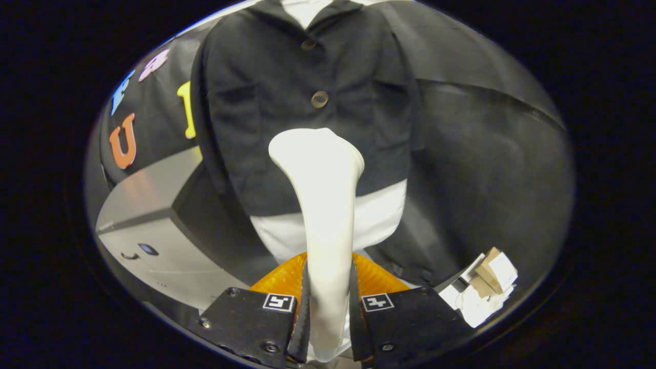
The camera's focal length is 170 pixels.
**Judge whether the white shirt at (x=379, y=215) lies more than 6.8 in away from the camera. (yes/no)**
Yes

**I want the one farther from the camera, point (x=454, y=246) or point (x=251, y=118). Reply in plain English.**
Point (x=454, y=246) lies farther out.

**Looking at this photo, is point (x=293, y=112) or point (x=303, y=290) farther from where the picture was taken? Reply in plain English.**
It's point (x=293, y=112).

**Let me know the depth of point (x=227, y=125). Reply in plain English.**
Roughly 7.1 in from the viewpoint.

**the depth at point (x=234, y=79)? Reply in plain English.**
I'd say 5.9 in.

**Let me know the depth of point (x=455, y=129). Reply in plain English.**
16.4 in, roughly.

